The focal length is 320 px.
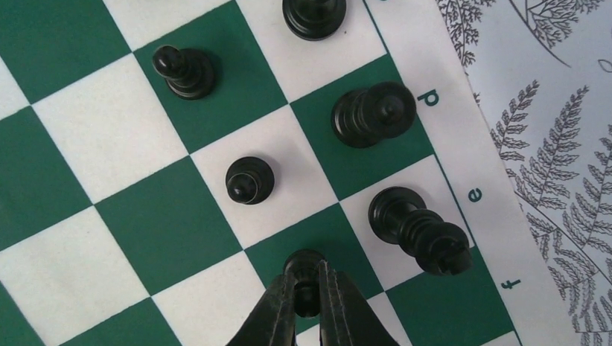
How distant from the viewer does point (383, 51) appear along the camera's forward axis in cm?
10.5

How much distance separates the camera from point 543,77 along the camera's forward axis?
109mm

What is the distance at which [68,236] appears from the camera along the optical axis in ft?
0.352

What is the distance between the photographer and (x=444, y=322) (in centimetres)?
11.6

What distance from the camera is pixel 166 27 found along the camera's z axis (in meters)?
0.102

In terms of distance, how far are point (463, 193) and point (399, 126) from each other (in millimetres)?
57

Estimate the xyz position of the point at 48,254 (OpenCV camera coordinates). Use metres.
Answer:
(-0.088, 0.028, 0.107)

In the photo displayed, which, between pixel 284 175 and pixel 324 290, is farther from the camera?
pixel 284 175

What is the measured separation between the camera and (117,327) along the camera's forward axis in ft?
0.365

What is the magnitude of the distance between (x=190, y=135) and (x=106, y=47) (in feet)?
0.125

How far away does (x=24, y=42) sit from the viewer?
10.0 centimetres

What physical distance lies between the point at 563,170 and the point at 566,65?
3.7 centimetres

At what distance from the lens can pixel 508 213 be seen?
4.45 inches

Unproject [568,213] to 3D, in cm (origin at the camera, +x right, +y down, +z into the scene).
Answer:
(9.6, 1.5, 11.5)

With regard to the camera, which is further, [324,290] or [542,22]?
[542,22]

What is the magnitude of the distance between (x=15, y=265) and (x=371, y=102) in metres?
0.128

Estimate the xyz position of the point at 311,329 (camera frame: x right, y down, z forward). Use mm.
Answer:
(2, 57, 114)

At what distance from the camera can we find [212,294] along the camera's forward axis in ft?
0.366

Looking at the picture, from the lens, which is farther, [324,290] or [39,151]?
[39,151]

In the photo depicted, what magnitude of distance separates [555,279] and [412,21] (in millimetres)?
108

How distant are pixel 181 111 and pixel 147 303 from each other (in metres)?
0.068
